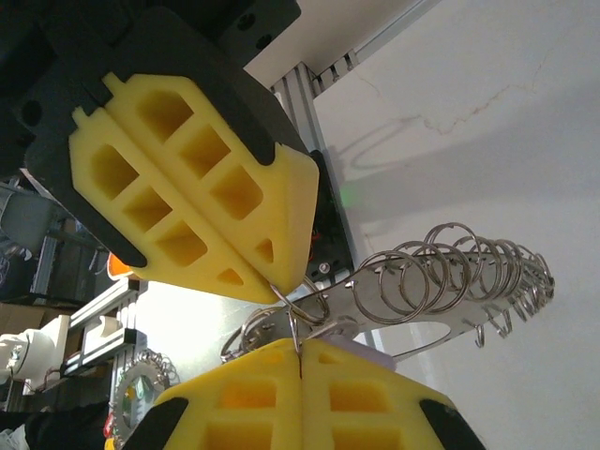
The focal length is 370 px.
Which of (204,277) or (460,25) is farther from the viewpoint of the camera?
(460,25)

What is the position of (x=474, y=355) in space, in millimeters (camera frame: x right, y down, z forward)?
(165, 122, 341)

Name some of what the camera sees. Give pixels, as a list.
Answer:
- metal bar [450, 272]

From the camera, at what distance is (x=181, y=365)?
60.6 cm

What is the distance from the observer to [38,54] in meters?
0.085

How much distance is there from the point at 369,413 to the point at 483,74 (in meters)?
0.473

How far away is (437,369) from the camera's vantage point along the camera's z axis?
0.358 metres

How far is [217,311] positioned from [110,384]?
0.399 metres

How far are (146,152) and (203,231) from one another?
0.073 ft

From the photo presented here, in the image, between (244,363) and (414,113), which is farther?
(414,113)

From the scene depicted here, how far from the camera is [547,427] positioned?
0.959 ft

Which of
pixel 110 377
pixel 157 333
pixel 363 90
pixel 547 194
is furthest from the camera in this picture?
pixel 110 377

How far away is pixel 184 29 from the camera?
76 mm

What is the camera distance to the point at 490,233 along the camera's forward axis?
367mm

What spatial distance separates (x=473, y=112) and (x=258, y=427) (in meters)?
0.450

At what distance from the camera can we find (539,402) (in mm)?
300

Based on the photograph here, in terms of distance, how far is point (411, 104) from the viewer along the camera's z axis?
48.4 cm

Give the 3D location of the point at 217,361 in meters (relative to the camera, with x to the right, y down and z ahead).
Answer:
(-0.121, 0.205, 0.553)
